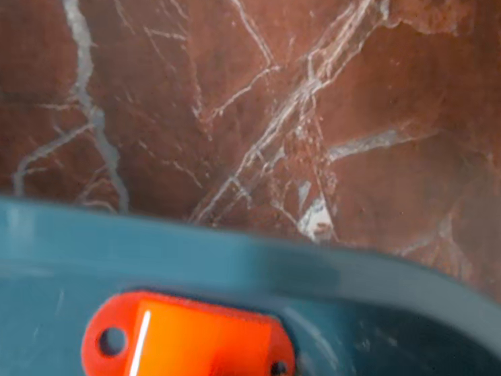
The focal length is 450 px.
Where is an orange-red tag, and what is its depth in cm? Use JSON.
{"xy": [163, 345], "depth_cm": 10.3}
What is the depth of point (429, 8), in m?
0.138
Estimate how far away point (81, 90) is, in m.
0.107
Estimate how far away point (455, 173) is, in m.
0.138
